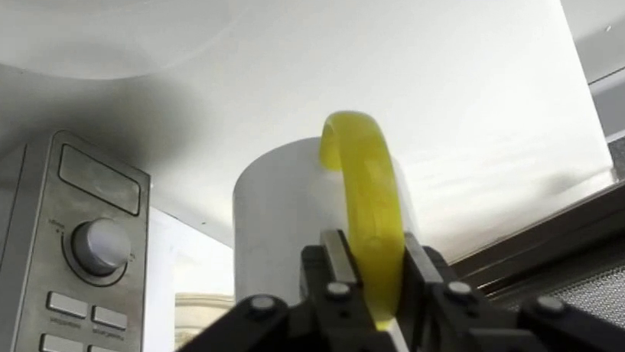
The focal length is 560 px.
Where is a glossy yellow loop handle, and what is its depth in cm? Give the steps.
Position in the image: (355, 155)
Endpoints: (348, 223), (399, 206)
Size in the image = sqrt((399 - 348)^2 + (223 - 206)^2) = 54 px
True size ≈ 1.5 cm
Depth = focal length * true size / size in the image = 560 * 1.5 / 54 = 15.6 cm
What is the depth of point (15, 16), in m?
0.27
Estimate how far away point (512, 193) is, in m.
0.47
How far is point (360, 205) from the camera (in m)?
0.16
